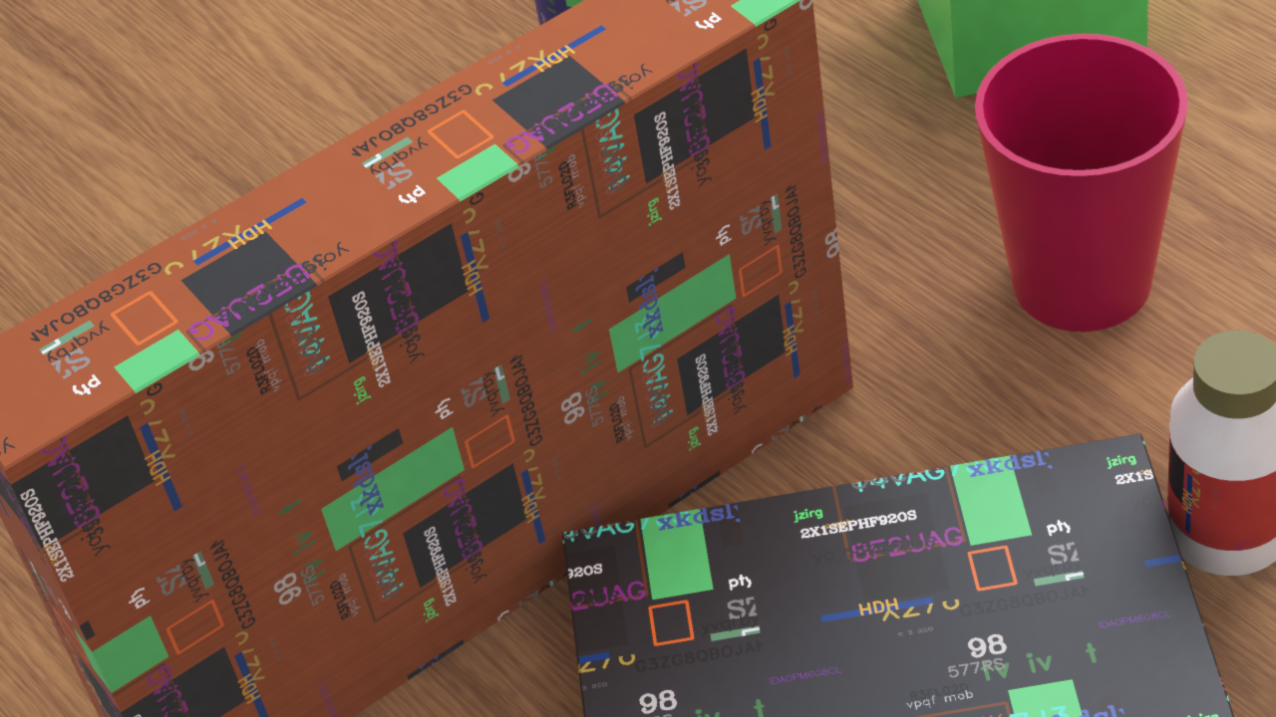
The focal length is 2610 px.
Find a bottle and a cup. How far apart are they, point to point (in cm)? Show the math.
Bottle: at (1225, 456), depth ≈ 91.4 cm
Cup: at (1091, 216), depth ≈ 99.0 cm
Offset across the image ≈ 9.5 cm
Depth offset = 99.0 - 91.4 = 7.6 cm
Straight-line distance = sqrt(offset across the image^2 + depth offset^2) = sqrt(9.5^2 + 7.6^2) = 12.2 cm
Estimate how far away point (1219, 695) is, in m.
0.894
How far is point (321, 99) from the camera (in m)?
1.209
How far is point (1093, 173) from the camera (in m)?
0.971
